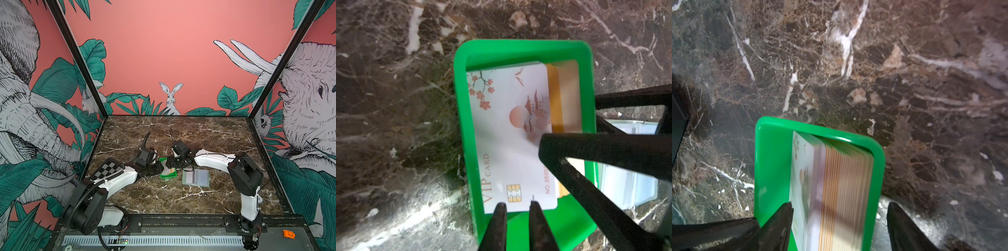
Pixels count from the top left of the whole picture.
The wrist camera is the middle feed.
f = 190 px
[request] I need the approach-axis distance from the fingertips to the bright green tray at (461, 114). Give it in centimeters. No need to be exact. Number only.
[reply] 2
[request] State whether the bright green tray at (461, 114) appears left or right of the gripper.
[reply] left
